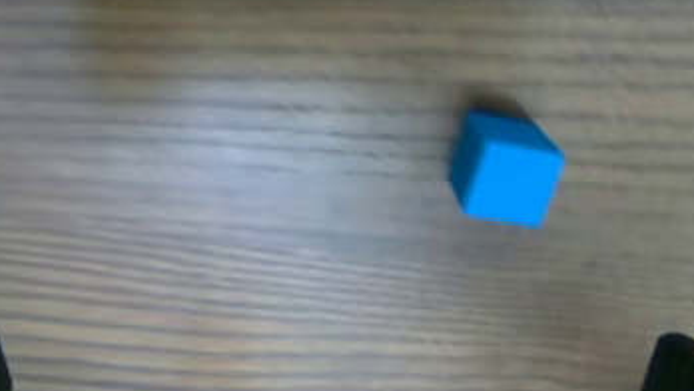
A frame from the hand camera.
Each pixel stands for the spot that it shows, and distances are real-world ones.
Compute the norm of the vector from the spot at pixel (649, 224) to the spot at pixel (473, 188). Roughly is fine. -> approx. 0.08 m
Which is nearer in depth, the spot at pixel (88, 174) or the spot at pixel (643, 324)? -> the spot at pixel (88, 174)
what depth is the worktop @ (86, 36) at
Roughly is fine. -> approx. 0.19 m
